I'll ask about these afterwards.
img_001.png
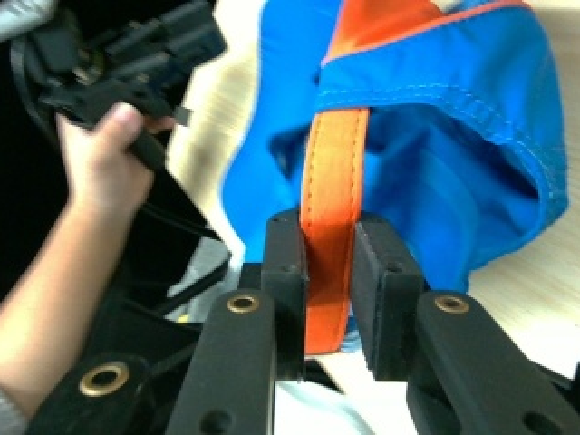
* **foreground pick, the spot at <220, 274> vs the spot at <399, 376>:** the spot at <399, 376>
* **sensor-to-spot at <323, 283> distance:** 10.5 cm
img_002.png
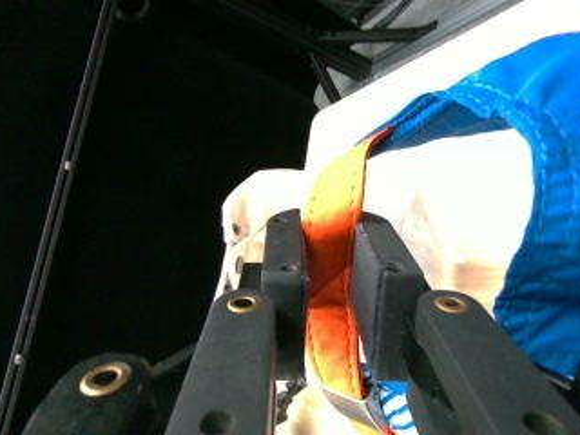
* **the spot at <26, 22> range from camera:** 108.8 cm
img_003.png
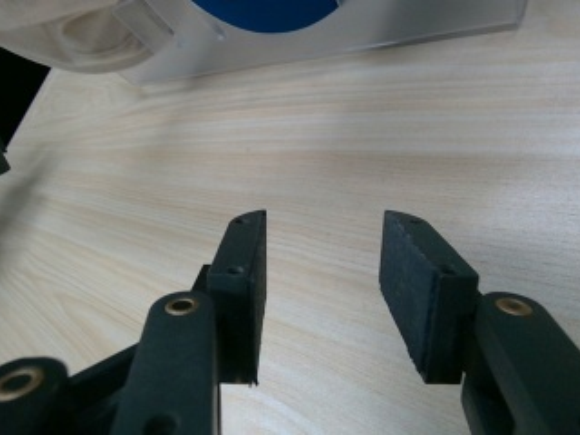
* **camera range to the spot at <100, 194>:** 30.7 cm
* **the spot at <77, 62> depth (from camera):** 25.1 cm
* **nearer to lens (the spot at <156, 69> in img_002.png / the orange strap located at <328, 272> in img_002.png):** the orange strap located at <328, 272> in img_002.png
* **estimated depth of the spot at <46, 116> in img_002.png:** 109.9 cm
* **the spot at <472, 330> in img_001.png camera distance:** 6.3 cm
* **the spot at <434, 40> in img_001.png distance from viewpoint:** 8.8 cm
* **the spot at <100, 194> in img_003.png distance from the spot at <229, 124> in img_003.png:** 13.3 cm
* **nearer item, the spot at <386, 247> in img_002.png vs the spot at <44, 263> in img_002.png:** the spot at <386, 247> in img_002.png
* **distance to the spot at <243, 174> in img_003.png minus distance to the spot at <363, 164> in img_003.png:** 4.3 cm
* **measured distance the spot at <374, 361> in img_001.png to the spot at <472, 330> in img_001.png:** 2.4 cm
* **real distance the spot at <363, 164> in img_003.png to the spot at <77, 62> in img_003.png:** 20.0 cm
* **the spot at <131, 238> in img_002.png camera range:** 119.4 cm
